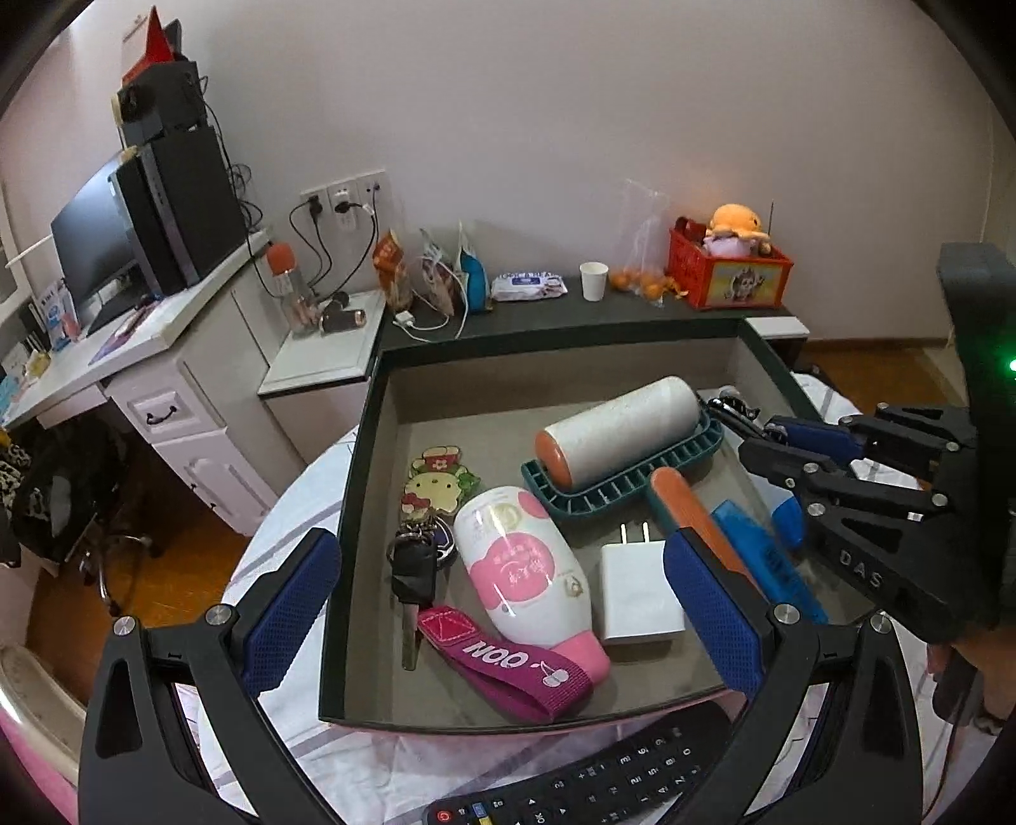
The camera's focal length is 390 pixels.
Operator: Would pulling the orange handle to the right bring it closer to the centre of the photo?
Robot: no
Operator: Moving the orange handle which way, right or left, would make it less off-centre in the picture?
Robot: left
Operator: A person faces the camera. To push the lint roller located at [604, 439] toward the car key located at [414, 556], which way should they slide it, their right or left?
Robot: right
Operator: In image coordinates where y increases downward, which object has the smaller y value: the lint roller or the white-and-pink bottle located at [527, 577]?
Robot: the lint roller
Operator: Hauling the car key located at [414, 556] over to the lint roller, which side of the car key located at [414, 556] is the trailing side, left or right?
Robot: left
